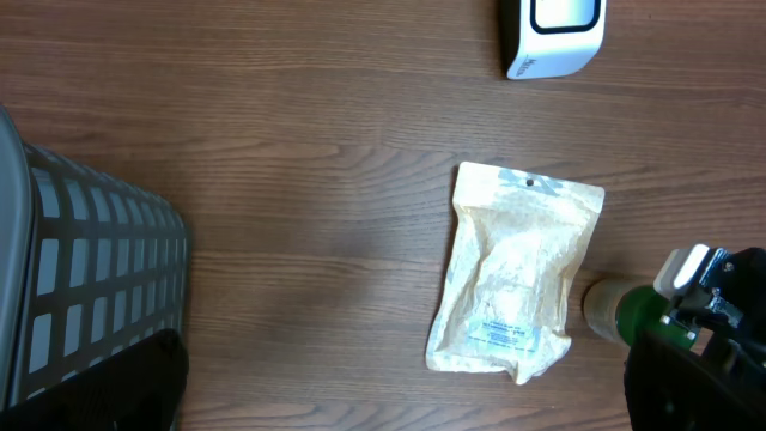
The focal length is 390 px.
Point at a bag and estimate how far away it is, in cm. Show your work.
Pixel: (528, 213)
Edges: (493, 371), (533, 174)
Span in pixels = √((533 - 493)² + (371 - 174)²) = 201 px
True span ≈ 22.0 cm
Depth = focal length × true span / span in pixels = 390 × 22.0 / 201 = 42.7 cm
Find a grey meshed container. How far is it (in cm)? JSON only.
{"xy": [93, 244], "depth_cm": 22.1}
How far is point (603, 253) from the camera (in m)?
0.449
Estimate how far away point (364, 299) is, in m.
0.430
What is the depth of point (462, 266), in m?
0.422
